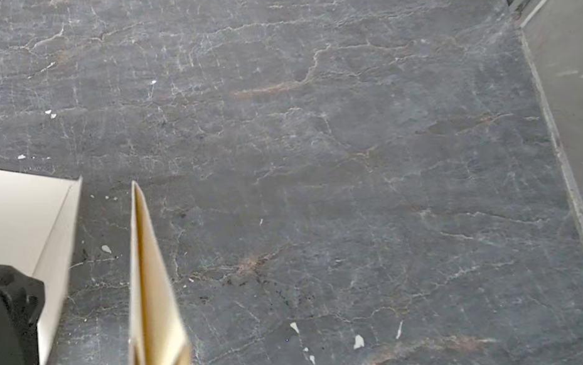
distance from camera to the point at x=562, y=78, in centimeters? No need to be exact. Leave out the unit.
56
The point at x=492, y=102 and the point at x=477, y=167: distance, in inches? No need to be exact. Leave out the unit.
3
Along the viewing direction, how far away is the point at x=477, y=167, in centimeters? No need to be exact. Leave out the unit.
46
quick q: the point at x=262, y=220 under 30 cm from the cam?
No.
